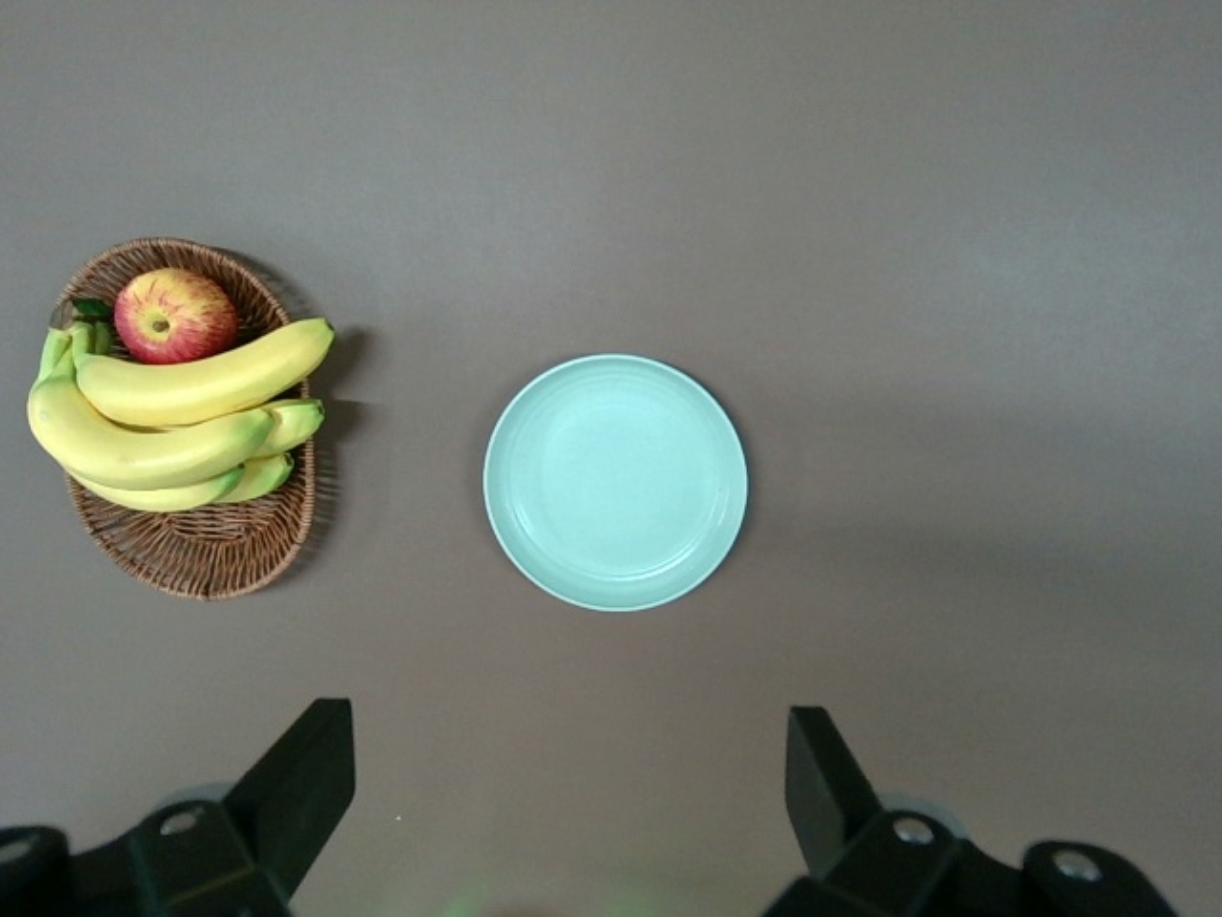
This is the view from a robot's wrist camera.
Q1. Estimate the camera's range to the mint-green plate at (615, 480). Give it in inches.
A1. 22.8 inches.

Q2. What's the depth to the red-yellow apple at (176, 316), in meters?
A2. 0.505 meters.

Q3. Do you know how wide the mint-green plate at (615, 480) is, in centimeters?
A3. 20.1 centimeters.

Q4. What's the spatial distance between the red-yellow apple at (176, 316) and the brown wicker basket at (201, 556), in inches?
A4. 8.2 inches.

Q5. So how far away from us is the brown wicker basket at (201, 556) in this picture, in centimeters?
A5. 60.5 centimeters.

